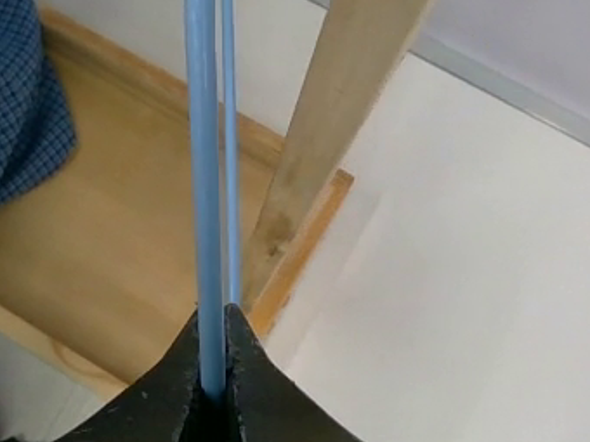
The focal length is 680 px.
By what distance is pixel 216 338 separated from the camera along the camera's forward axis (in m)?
0.115

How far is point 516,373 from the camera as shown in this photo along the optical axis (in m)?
0.561

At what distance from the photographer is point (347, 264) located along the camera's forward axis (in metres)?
0.567

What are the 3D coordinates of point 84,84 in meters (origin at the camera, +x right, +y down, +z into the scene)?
(-0.181, -0.117, 0.568)

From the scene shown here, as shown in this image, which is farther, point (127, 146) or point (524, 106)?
point (524, 106)

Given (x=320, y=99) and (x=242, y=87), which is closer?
(x=320, y=99)

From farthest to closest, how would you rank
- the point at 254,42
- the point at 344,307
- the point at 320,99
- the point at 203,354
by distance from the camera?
the point at 254,42 → the point at 344,307 → the point at 320,99 → the point at 203,354

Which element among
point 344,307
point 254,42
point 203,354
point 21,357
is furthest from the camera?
point 254,42

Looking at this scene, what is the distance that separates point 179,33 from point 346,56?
497mm

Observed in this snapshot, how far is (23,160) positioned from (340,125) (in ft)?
1.380

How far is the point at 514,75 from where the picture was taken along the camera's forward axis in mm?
639

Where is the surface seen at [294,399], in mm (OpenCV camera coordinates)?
(0, 25, 94)

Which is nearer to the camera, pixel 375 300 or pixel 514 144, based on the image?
pixel 375 300

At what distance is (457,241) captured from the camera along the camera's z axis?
58.8 cm

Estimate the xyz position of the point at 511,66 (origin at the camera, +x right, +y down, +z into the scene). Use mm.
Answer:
(194, -140, 635)

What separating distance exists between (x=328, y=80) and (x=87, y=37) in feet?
1.431

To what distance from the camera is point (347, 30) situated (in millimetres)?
136

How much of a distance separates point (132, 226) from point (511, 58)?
14.39 inches

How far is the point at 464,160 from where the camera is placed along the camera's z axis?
2.005 feet

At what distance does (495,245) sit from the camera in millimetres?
592

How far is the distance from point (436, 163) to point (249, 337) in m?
0.506

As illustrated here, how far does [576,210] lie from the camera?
0.613 meters

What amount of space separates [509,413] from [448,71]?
0.993 ft
